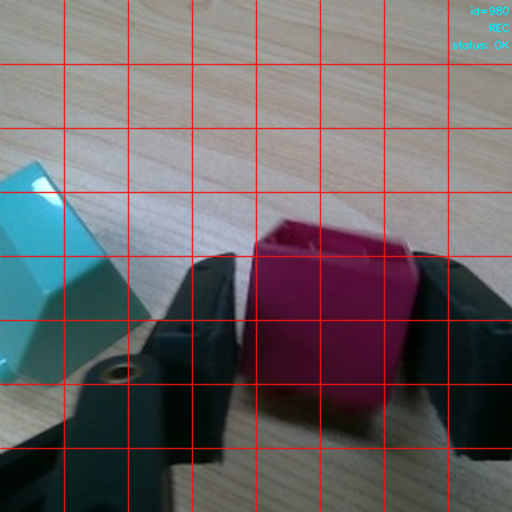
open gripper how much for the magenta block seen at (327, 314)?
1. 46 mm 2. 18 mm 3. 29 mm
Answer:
3
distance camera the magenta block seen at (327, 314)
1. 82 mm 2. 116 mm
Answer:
1
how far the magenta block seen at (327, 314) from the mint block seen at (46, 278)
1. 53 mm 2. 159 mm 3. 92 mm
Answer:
1
